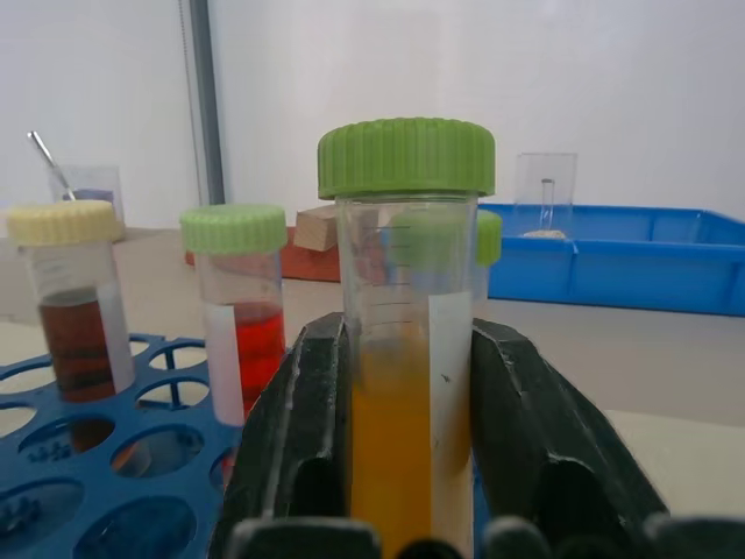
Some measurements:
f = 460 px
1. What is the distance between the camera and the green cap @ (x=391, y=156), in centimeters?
Close to 7.3 centimeters.
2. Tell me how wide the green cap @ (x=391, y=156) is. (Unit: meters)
Around 0.011 meters across.
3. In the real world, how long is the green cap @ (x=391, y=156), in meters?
0.031 meters or so.
